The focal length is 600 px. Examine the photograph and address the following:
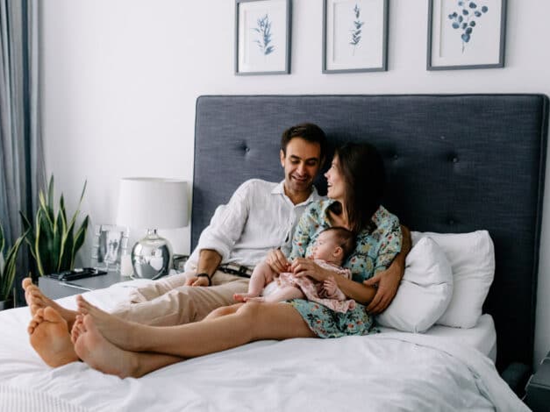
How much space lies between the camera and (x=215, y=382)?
1513 mm

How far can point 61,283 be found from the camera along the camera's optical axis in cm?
299

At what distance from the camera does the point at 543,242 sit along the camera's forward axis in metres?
2.32

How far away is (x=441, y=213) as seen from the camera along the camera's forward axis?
2412mm

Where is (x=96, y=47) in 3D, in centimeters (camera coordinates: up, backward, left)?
(93, -352, 105)

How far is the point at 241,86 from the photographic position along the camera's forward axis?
2.99 metres

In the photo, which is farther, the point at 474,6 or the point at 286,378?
the point at 474,6

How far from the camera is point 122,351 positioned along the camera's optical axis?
1.57 meters

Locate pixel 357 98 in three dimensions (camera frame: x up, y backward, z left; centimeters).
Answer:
(45, -255, -35)

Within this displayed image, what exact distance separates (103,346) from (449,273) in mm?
1236

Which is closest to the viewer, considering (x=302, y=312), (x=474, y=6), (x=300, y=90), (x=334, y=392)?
(x=334, y=392)

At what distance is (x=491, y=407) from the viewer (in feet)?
5.73

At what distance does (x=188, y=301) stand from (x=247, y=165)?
0.97m

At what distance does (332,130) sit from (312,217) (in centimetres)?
44

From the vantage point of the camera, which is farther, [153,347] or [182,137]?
[182,137]

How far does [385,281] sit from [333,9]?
4.13ft

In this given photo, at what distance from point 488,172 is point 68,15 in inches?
103

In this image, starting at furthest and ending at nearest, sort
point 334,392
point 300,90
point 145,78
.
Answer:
1. point 145,78
2. point 300,90
3. point 334,392

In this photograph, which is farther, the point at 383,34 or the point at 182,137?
the point at 182,137

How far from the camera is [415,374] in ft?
5.37

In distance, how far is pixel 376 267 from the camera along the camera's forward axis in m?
2.21

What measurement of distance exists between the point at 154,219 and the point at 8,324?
1080 millimetres

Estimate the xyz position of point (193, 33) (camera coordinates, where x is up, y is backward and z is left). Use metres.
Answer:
(0.90, -3.13, 0.43)
